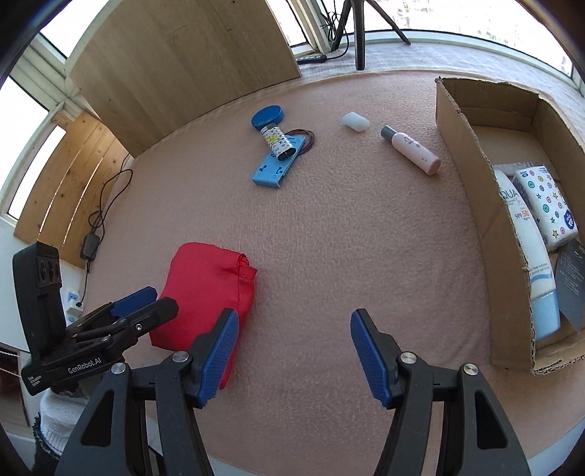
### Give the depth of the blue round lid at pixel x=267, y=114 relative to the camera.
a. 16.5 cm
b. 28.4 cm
b

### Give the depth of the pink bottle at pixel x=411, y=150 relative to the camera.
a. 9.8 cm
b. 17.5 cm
b

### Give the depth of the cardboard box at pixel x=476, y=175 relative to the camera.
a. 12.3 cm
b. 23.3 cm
a

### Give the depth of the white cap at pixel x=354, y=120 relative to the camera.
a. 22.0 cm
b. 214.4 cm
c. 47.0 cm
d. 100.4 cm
a

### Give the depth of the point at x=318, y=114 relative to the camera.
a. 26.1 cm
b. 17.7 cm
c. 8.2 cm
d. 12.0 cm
a

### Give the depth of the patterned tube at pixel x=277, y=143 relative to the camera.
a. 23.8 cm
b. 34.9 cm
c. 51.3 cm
a

